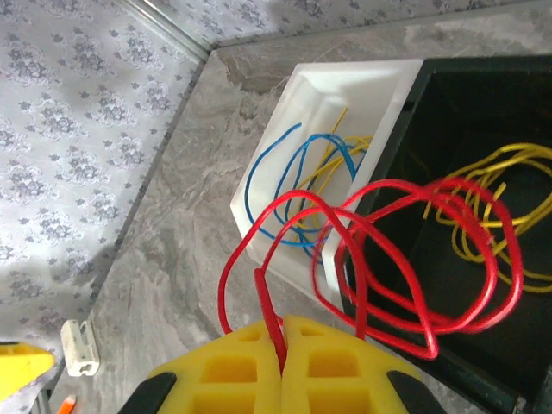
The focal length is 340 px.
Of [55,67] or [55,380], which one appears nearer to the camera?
[55,67]

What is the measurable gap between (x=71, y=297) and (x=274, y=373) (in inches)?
27.92

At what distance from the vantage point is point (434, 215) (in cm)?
25.0

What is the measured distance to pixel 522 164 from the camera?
8.75 inches

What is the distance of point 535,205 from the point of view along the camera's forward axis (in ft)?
0.69

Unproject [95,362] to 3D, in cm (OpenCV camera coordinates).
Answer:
(-28.2, 24.1, 51.7)

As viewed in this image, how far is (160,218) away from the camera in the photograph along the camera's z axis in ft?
1.77

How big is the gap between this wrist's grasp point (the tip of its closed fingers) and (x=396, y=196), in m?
0.15

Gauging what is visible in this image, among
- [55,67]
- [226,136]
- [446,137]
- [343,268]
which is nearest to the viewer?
[343,268]

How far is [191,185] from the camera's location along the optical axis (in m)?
0.51

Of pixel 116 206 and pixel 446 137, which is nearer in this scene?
pixel 446 137

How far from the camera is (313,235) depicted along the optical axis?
0.991 ft

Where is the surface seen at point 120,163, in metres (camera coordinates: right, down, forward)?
(-0.295, -0.083, 0.630)

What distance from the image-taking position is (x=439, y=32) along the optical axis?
0.31 m

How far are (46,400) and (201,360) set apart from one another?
77.0cm

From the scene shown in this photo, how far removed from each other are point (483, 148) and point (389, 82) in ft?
0.27

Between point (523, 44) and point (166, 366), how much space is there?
32.2 cm

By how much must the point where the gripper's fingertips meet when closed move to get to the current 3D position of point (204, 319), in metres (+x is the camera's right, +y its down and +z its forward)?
(-0.086, 0.096, 0.300)

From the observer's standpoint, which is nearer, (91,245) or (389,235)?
(389,235)

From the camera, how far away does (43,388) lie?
0.65 metres

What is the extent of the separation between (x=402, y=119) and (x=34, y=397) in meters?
0.81

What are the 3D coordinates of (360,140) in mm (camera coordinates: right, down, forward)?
(76, -61, 308)

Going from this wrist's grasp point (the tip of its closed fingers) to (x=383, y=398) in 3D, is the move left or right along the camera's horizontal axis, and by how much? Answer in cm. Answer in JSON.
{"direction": "right", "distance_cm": 1.7}

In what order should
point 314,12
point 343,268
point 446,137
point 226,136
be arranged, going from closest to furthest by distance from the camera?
1. point 343,268
2. point 446,137
3. point 314,12
4. point 226,136

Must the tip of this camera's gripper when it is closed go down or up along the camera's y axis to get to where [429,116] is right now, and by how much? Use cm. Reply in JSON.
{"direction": "up", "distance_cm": 9.4}

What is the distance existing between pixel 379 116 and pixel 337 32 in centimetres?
17.6

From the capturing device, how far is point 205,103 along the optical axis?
0.56m
